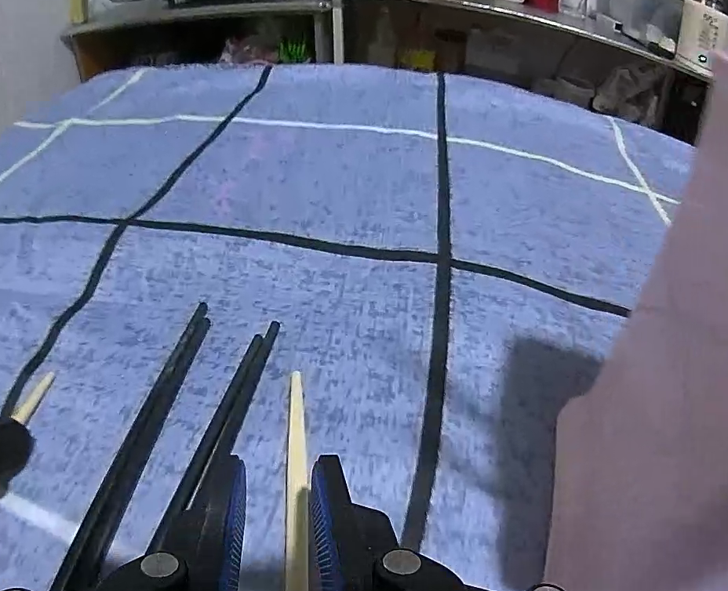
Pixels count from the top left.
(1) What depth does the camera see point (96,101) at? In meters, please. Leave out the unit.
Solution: 0.404
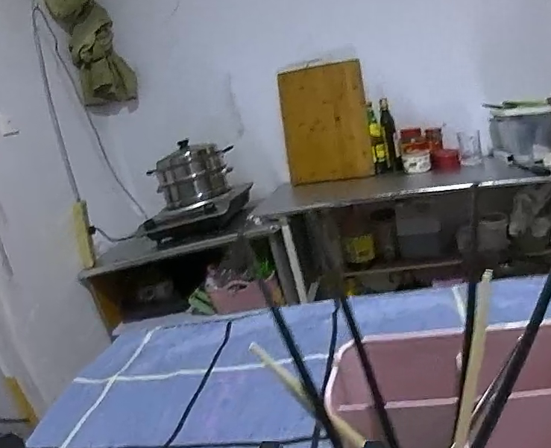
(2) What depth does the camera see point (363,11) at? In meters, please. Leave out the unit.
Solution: 1.574
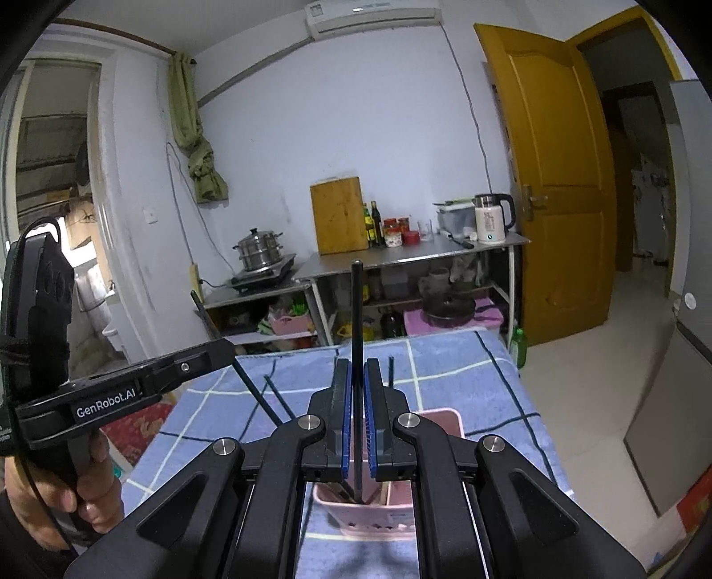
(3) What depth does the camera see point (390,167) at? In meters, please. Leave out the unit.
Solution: 1.501
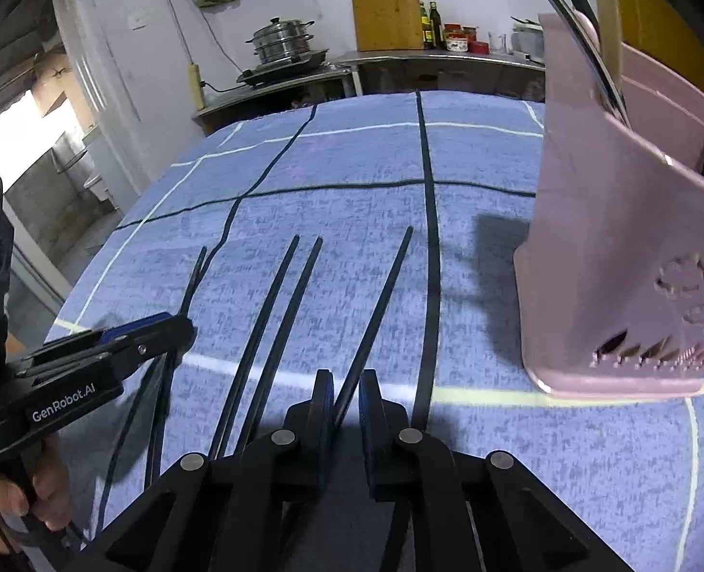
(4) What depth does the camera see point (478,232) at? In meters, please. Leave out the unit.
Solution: 0.174
